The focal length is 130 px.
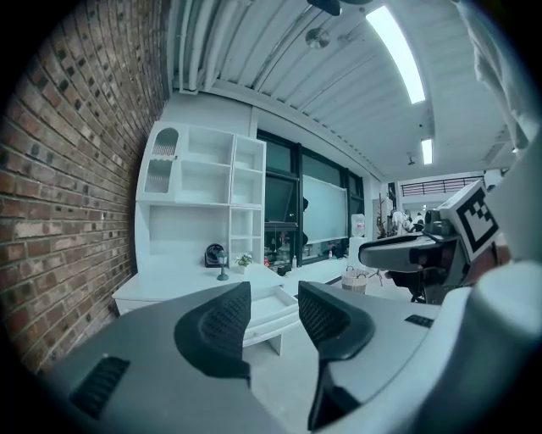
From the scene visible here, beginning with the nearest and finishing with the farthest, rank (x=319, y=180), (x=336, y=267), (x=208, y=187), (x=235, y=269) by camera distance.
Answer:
(x=235, y=269) < (x=208, y=187) < (x=336, y=267) < (x=319, y=180)

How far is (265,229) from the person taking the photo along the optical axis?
180.7 centimetres

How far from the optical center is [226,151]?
1.201 m

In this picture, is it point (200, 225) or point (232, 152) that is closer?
point (232, 152)

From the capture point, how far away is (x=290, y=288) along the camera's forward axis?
160.8 centimetres

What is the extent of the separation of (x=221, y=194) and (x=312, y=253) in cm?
203.9

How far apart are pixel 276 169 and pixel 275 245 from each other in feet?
3.922

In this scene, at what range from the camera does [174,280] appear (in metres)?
0.659

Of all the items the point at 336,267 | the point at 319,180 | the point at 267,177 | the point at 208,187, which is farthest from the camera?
the point at 319,180

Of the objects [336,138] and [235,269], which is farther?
[336,138]

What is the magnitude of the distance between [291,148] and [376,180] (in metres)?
3.466

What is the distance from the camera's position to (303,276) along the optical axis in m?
1.771

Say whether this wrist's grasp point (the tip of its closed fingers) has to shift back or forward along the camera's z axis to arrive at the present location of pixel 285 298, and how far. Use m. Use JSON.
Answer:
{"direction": "forward", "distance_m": 0.610}

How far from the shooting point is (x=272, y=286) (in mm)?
736

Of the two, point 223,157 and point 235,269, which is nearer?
point 235,269

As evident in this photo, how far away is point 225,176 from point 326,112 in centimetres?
198.7

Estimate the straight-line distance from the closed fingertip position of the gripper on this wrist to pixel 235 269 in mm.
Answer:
965

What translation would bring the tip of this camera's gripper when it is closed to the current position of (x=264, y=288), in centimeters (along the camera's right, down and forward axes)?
(-6.0, 37.2, 60.3)

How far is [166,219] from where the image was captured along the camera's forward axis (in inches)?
38.51

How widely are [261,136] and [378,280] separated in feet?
11.135

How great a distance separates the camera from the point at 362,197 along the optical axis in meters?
3.383

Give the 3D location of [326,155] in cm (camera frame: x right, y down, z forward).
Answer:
(120.3, -141.5, 262.0)

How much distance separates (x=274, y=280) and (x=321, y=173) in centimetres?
252.0

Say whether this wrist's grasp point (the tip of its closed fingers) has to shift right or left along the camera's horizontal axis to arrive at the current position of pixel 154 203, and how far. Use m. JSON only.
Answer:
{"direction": "left", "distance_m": 0.931}

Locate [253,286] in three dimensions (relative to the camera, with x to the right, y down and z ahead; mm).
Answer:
(-118, 414, 710)

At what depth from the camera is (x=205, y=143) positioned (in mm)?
1069

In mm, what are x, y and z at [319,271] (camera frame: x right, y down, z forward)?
(769, 893, 1973)
